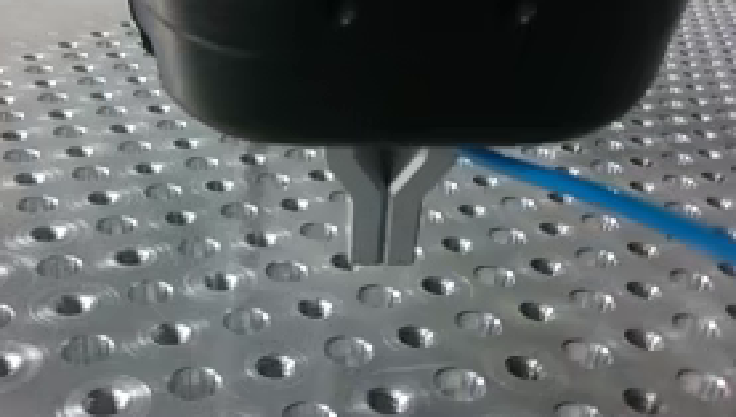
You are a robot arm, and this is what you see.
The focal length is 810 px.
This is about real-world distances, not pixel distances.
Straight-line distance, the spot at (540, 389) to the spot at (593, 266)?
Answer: 5 centimetres
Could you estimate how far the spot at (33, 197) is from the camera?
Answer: 18 centimetres
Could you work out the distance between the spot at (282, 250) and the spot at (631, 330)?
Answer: 7 centimetres
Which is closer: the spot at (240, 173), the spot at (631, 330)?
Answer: the spot at (631, 330)
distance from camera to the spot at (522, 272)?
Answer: 18 centimetres
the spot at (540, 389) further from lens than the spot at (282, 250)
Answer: no
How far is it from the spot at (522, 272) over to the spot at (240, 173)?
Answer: 8 centimetres
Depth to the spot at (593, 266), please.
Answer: 18 centimetres
